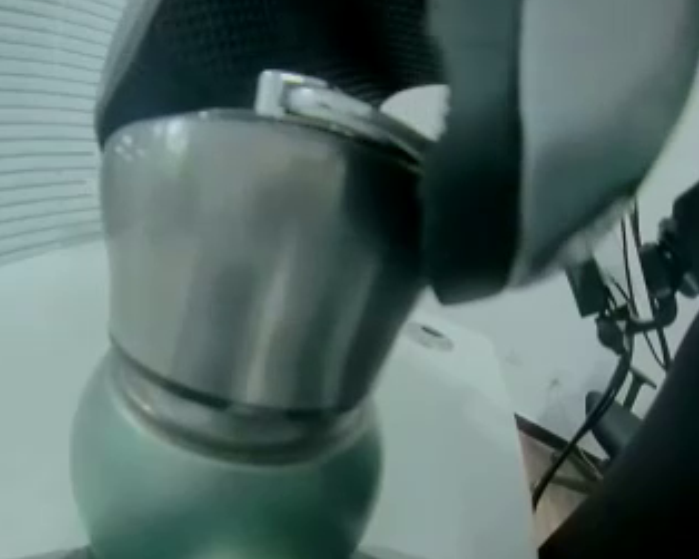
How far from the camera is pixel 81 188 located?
1.401 feet

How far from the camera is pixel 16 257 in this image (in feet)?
1.074

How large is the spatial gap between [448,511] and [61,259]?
0.515m

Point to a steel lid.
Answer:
(257, 270)

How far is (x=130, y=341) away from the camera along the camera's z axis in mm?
43

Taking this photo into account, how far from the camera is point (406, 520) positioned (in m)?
0.154

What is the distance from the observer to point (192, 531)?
0.040 metres

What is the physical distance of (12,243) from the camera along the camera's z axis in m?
0.320

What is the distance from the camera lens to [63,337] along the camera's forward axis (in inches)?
7.84

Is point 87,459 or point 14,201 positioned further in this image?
point 14,201

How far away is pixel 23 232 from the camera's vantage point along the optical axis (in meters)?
0.337

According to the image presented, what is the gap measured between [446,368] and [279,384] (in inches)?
12.71

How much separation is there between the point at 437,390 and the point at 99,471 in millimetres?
290

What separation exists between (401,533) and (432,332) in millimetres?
291

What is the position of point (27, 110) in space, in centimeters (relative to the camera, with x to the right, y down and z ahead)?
(-37.9, -26.7, 31.5)

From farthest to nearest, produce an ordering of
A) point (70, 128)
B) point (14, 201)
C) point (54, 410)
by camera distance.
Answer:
point (70, 128) > point (14, 201) > point (54, 410)

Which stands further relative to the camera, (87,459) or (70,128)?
(70,128)

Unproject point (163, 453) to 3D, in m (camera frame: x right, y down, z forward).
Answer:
(-0.027, 0.025, 0.040)
